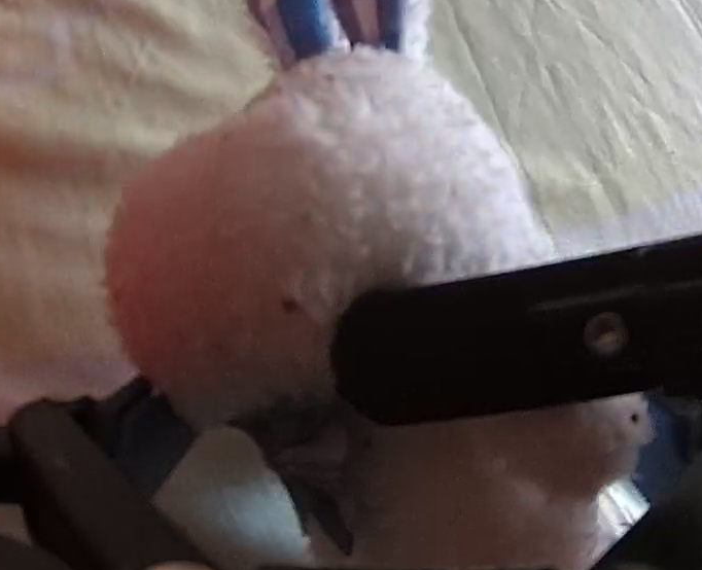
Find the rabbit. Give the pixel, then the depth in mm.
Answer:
[322,230], 102 mm

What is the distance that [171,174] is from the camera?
4.27 inches

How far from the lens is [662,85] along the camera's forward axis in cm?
24.2

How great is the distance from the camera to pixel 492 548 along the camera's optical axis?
0.108 m

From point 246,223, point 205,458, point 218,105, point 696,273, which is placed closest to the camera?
point 696,273

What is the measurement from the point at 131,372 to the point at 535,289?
11.9 centimetres

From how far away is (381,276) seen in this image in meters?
0.103

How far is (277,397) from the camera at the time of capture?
111 millimetres

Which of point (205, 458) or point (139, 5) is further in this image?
point (139, 5)

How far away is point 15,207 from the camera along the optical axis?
185mm

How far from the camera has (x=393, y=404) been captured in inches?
4.08

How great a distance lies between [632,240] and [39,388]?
0.170m

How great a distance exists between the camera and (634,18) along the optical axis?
24.9 centimetres

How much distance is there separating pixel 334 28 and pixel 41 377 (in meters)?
0.108

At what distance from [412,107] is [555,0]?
0.530 ft

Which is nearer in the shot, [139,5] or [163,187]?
[163,187]

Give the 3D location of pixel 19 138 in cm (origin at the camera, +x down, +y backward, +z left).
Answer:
(-3.7, -19.0, 9.0)

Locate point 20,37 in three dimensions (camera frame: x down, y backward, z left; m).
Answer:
(-0.068, -0.198, 0.097)
